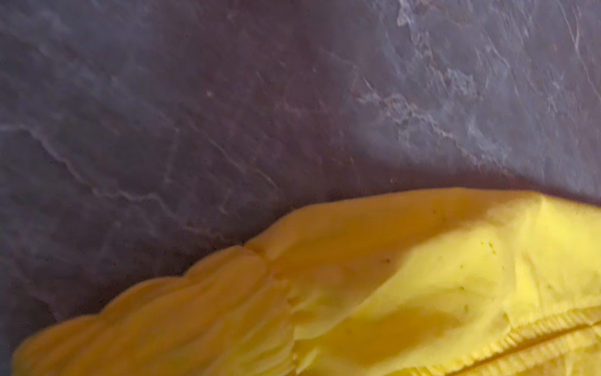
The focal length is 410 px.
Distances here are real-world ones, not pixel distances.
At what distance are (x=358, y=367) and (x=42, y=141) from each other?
3.75 inches

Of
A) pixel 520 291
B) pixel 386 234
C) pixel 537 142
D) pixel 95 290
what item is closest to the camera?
pixel 95 290

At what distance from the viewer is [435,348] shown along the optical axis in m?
0.135

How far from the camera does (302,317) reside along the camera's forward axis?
0.359 ft

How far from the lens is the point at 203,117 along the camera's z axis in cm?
10.6

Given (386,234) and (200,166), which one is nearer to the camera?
(200,166)

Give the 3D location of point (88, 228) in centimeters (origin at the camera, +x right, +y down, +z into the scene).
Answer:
(-4.6, 0.8, 9.4)

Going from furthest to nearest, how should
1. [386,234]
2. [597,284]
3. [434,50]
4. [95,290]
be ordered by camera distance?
[597,284], [434,50], [386,234], [95,290]

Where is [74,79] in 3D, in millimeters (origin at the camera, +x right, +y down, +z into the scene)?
(-48, -22, 91)

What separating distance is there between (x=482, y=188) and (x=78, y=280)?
0.153 m

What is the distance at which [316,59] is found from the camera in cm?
12.4

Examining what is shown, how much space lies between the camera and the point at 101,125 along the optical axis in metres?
0.094

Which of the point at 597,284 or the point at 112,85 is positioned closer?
the point at 112,85

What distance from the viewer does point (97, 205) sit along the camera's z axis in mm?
94

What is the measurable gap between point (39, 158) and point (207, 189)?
0.036 metres

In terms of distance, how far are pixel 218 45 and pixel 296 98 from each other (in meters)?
0.026

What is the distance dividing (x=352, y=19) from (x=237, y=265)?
0.264 feet

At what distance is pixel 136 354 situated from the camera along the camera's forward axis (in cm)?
9.0

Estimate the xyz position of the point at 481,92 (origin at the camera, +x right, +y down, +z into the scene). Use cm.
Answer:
(7.8, -3.8, 17.1)

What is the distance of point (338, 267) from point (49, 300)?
0.069m

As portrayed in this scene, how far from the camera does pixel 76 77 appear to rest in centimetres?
9.1

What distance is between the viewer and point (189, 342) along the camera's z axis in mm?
94
